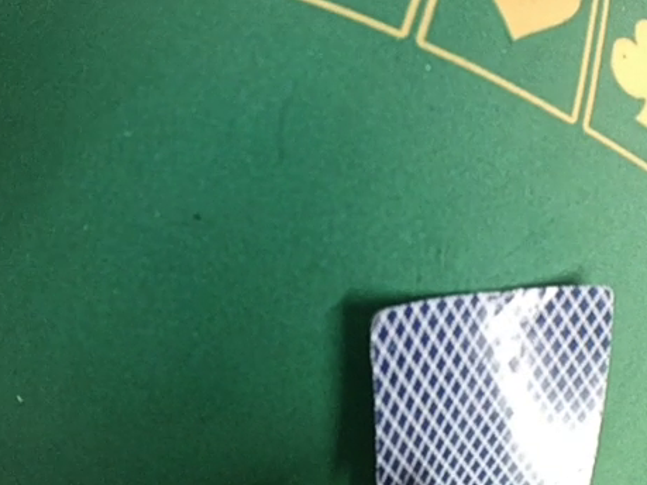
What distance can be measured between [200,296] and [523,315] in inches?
2.54

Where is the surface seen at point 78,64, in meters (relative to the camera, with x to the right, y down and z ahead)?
(-0.047, -0.034, 0.078)

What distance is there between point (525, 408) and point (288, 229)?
0.06 meters

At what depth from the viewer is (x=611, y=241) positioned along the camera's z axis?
4.04 inches

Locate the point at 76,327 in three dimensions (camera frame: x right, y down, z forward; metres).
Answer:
(-0.047, 0.015, 0.081)

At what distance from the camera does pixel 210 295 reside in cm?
8.6

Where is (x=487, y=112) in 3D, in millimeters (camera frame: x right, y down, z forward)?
(34, -28, 94)

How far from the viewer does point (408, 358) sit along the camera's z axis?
0.09 m

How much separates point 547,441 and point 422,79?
84 mm

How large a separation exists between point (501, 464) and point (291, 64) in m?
0.09

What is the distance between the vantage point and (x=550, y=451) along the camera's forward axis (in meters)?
0.09

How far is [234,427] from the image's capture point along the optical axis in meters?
0.09

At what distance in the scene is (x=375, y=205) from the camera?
0.09 meters

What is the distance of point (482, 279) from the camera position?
96mm

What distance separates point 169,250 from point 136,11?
0.05 meters

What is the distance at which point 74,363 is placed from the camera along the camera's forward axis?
81 millimetres

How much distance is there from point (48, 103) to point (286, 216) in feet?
0.17

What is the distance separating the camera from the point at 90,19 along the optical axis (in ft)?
0.26
